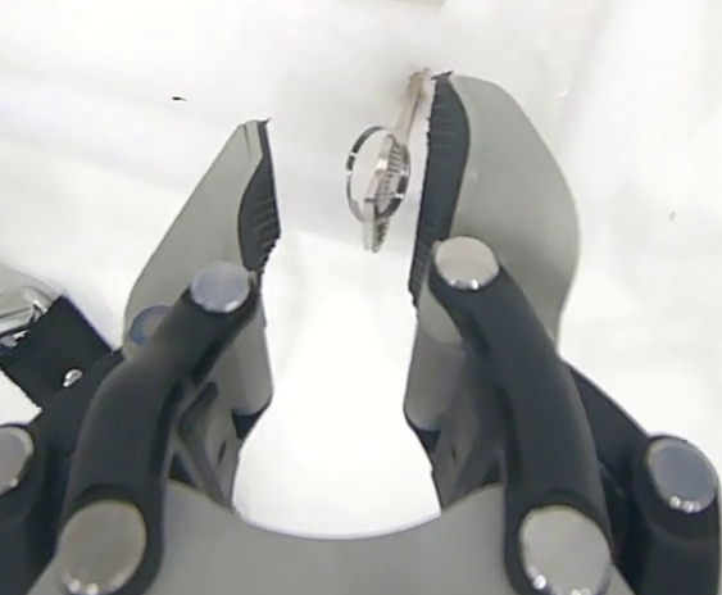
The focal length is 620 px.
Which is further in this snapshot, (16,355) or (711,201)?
(16,355)

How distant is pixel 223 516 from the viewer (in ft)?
0.227

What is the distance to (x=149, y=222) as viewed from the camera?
0.216 meters

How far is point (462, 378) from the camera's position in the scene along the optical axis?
0.266ft

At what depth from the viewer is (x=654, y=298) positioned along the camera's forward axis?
0.195 metres

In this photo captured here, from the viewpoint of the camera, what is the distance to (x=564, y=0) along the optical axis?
0.383ft

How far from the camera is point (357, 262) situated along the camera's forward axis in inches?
8.21

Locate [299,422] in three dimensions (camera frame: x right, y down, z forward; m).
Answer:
(-0.024, 0.046, 0.257)

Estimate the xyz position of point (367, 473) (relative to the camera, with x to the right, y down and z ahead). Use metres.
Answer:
(0.002, 0.066, 0.267)

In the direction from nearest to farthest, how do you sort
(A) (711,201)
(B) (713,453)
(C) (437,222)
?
(C) (437,222) < (A) (711,201) < (B) (713,453)

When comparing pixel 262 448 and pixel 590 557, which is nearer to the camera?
pixel 590 557

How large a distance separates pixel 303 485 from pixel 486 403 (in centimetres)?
21.5

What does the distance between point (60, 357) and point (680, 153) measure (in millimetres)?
227

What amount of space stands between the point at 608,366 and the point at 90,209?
0.185 m

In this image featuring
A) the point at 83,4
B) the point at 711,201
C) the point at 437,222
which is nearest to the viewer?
the point at 437,222

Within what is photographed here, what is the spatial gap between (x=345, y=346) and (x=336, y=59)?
11.8 cm

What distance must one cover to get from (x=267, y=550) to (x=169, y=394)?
0.020 m

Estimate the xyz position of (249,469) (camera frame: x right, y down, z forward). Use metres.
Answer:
(-0.046, 0.068, 0.279)

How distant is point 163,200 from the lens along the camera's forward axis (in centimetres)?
20.9

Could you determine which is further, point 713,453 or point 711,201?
point 713,453

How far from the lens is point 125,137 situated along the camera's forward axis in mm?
156

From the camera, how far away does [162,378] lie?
3.04 inches

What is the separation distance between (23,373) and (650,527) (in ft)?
0.769
